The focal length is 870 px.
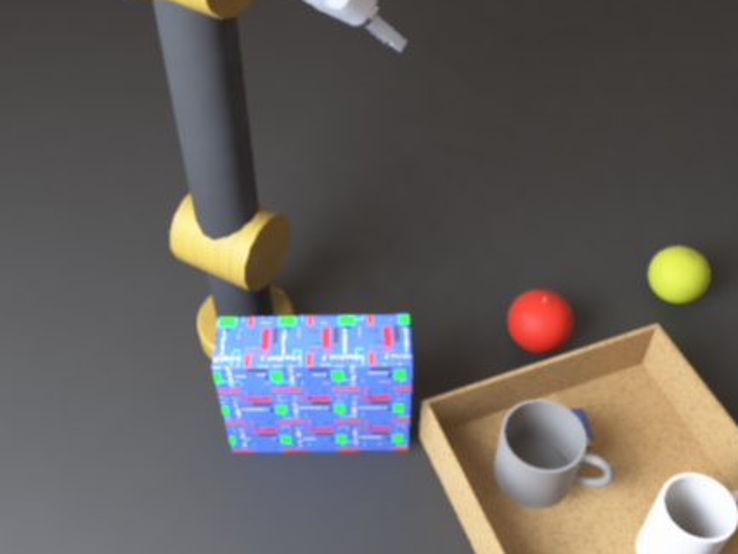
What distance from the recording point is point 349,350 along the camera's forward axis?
900 mm

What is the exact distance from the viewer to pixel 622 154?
4.423ft

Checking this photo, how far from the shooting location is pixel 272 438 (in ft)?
3.263

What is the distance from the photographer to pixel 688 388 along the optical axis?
101.2cm

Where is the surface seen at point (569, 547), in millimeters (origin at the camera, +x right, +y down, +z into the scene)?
(211, 286, 940)

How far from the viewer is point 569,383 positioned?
3.482 feet

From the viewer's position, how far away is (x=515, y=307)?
1.082 m

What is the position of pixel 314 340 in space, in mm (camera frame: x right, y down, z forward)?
(-57, 66, 909)

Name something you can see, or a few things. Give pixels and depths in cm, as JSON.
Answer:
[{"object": "box", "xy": [314, 381], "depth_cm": 90.8}, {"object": "mug", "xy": [543, 447], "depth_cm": 101.3}]

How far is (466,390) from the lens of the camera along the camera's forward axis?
38.70 inches

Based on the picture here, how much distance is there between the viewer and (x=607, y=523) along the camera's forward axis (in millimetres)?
958
